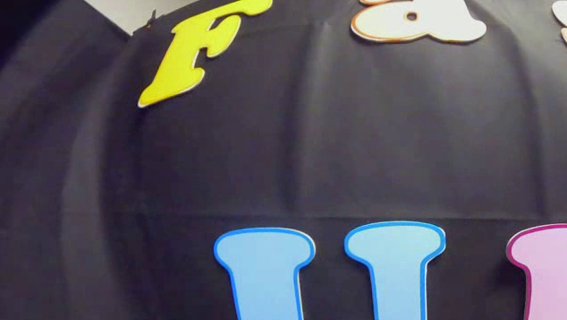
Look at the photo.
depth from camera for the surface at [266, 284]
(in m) Around 0.378 m.
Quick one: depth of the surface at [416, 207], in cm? It's about 32.9 cm away.
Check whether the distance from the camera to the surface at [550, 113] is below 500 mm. Yes
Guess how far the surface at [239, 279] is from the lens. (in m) I'd say 0.398 m.
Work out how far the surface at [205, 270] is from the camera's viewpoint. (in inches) About 17.1 in.
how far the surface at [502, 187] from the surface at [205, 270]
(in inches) roughly 18.5 in
